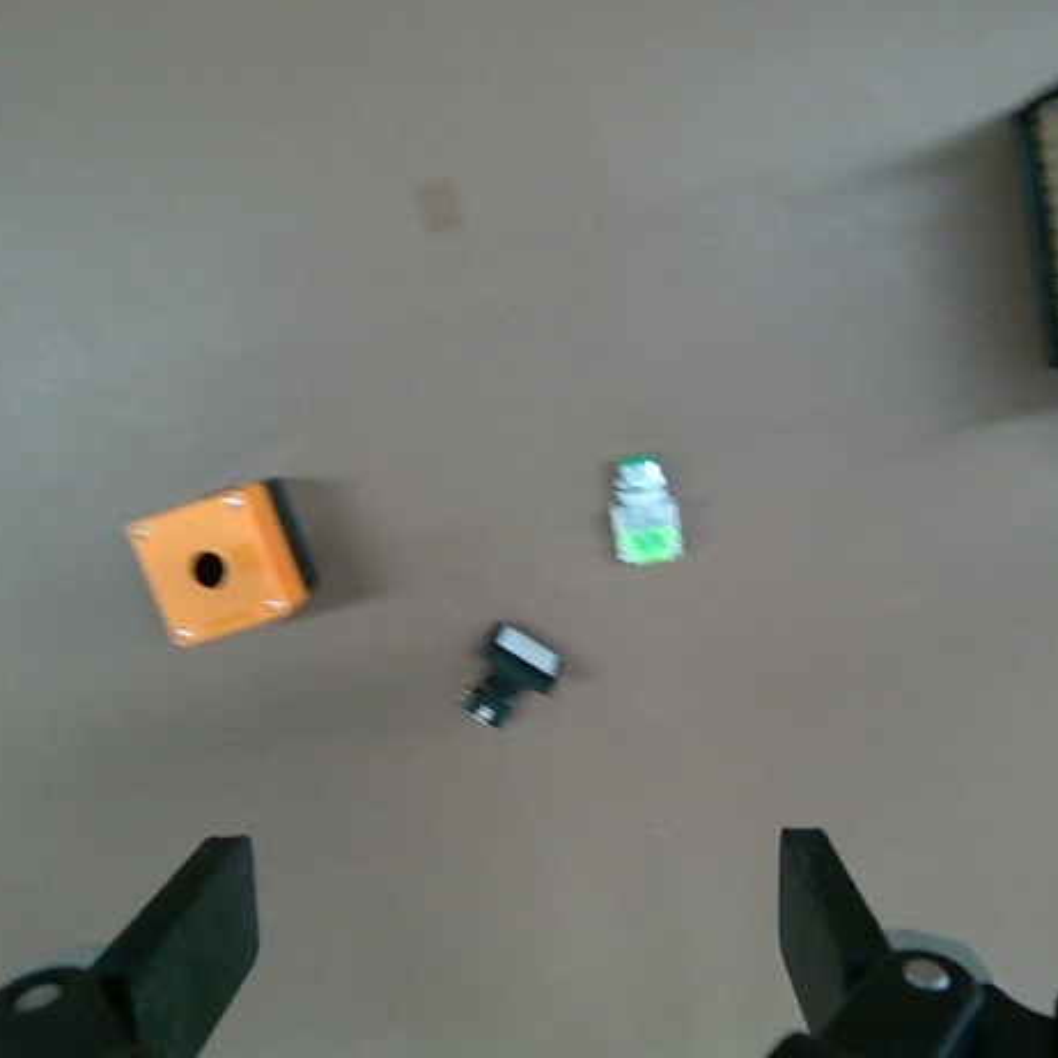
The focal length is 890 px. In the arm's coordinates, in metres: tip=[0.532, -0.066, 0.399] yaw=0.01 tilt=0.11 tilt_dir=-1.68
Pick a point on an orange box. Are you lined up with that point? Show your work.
Orange box: pixel (221, 565)
Going straight down, the gripper lands at: (570, 490)
Gap right in the image ~ -0.200 m
Gap up in the image ~ -0.031 m
Image right, in the arm's axes = (cos(yaw), sin(yaw)) = (cos(0.01), sin(0.01)) = (1.000, 0.010)
Image up, in the arm's axes = (-sin(yaw), cos(yaw)) = (-0.010, 1.000)
Move = gap right * image right + gap up * image up = -0.200 * (1.000, 0.010) + (-0.031) * (-0.010, 1.000) = (-0.200, -0.033) m
Goal = tip + move = (0.532, -0.066) + (-0.200, -0.033) = (0.332, -0.099) m
Distance to move = sqrt((-0.200)**2 + (-0.033)**2) = 0.203 m
Lined up (within 0.02 m)? 0.203 >= 0.02, so no
